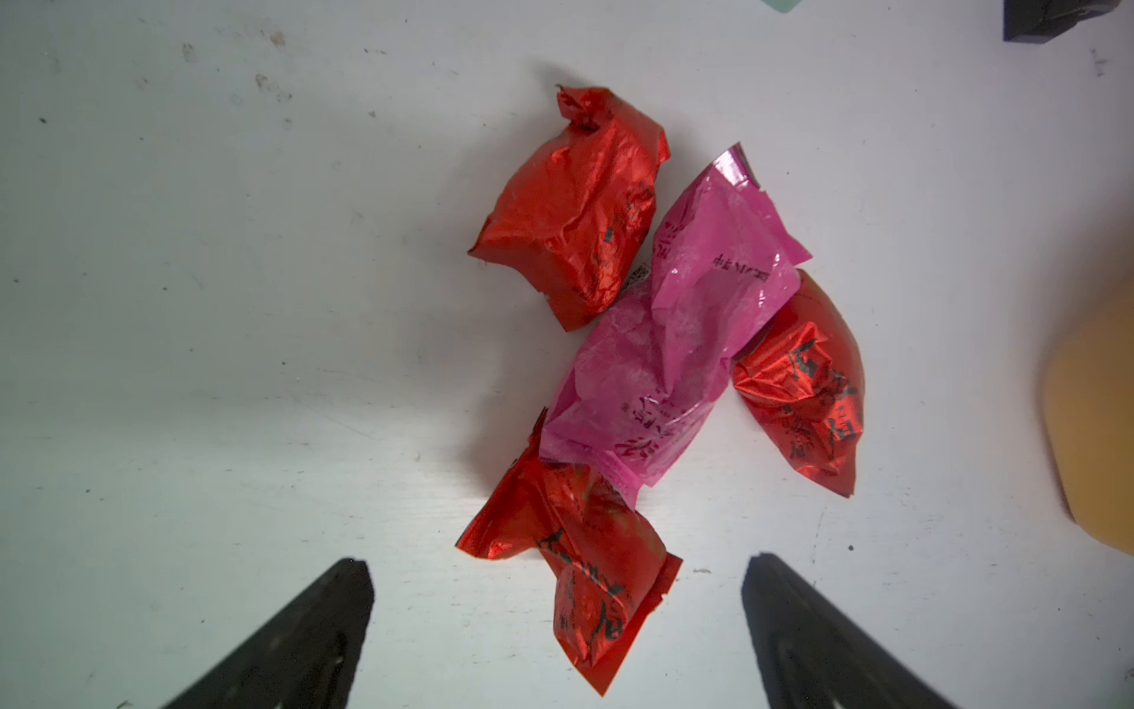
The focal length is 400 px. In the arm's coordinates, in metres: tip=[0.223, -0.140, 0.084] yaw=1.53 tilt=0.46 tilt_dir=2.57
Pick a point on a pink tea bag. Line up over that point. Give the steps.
Pink tea bag: at (644, 385)
Spot straight below the gripper: (532, 496)
Gap right in the picture ≈ 0.038 m
Gap up in the picture ≈ 0.036 m
Picture right, in the arm's axes = (cos(yaw), sin(yaw)) = (cos(1.53), sin(1.53)) = (0.041, 0.999)
Picture up, in the arm's axes = (-sin(yaw), cos(yaw)) = (-0.999, 0.041)
Move = gap right × picture right + gap up × picture up = 0.038 × (0.041, 0.999) + 0.036 × (-0.999, 0.041) = (-0.034, 0.039) m
Goal = tip + move = (0.223, -0.140) + (-0.034, 0.039) = (0.189, -0.101) m
Distance to move = √((-0.034)² + 0.039²) = 0.052 m
Already lined up (within 0.02 m)? 0.052 ≥ 0.02, so no
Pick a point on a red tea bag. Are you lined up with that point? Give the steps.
Red tea bag: at (557, 510)
Spot straight below the gripper: (532, 496)
Gap right in the picture ≈ 0.008 m
Gap up in the picture ≈ -0.005 m
Picture right, in the arm's axes = (cos(yaw), sin(yaw)) = (cos(1.53), sin(1.53)) = (0.041, 0.999)
Picture up, in the arm's axes = (-sin(yaw), cos(yaw)) = (-0.999, 0.041)
Move = gap right × picture right + gap up × picture up = 0.008 × (0.041, 0.999) + (-0.005) × (-0.999, 0.041) = (0.005, 0.008) m
Goal = tip + move = (0.223, -0.140) + (0.005, 0.008) = (0.228, -0.132) m
Distance to move = √(0.005² + 0.008²) = 0.009 m
Lined up (within 0.02 m)? 0.009 < 0.02, so yes
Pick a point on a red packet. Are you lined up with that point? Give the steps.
Red packet: at (797, 377)
Spot straight below the gripper: (532, 496)
Gap right in the picture ≈ 0.114 m
Gap up in the picture ≈ 0.034 m
Picture right, in the arm's axes = (cos(yaw), sin(yaw)) = (cos(1.53), sin(1.53)) = (0.041, 0.999)
Picture up, in the arm's axes = (-sin(yaw), cos(yaw)) = (-0.999, 0.041)
Move = gap right × picture right + gap up × picture up = 0.114 × (0.041, 0.999) + 0.034 × (-0.999, 0.041) = (-0.029, 0.115) m
Goal = tip + move = (0.223, -0.140) + (-0.029, 0.115) = (0.194, -0.025) m
Distance to move = √((-0.029)² + 0.115²) = 0.119 m
Lined up (within 0.02 m)? 0.119 ≥ 0.02, so no
